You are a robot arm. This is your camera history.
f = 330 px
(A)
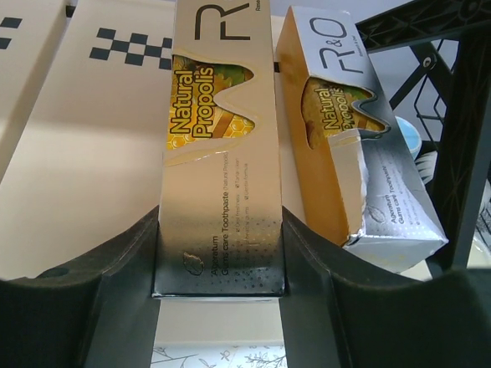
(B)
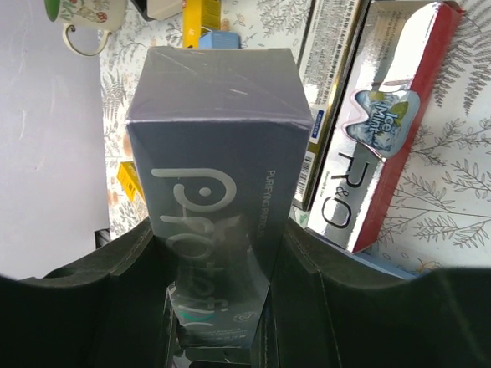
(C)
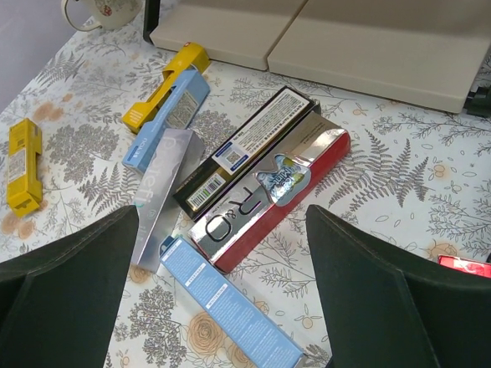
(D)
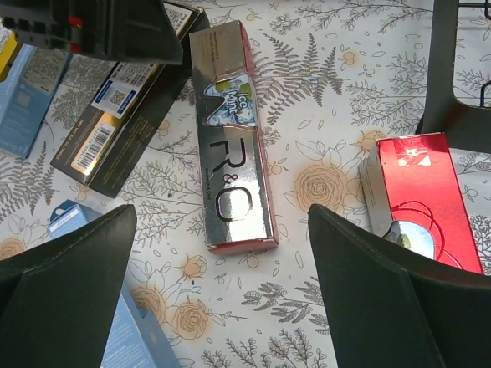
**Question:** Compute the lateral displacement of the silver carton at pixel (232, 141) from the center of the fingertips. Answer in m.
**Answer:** 0.007 meters right

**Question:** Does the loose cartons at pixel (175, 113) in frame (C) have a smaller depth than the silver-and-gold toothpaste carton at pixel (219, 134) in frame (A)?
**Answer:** No

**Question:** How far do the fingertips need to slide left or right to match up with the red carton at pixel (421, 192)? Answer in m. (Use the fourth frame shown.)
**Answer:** 0.119 meters right

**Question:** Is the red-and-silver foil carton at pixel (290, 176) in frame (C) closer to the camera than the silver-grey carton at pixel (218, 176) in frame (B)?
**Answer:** No

